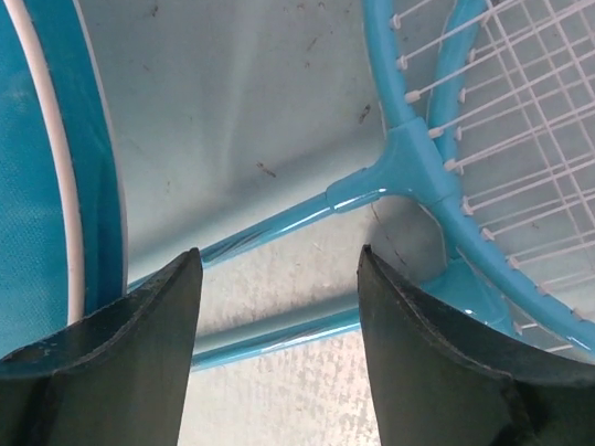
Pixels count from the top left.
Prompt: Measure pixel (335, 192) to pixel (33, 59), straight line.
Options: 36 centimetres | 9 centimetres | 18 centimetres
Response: 9 centimetres

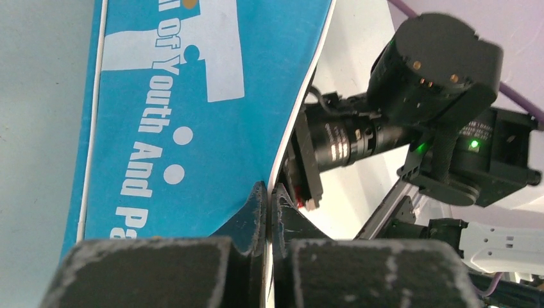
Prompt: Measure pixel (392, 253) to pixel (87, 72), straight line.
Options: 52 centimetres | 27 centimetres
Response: 27 centimetres

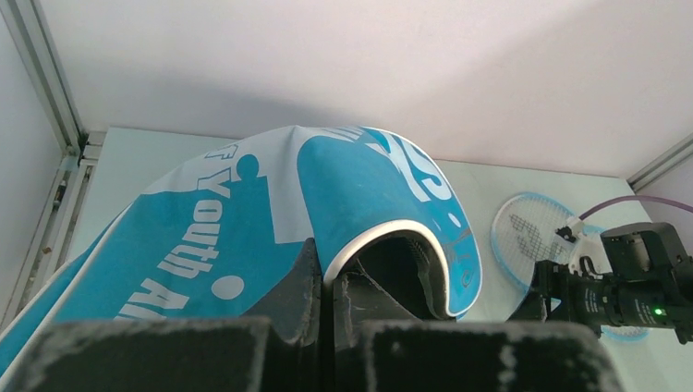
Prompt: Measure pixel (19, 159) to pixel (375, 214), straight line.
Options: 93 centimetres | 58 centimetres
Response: 58 centimetres

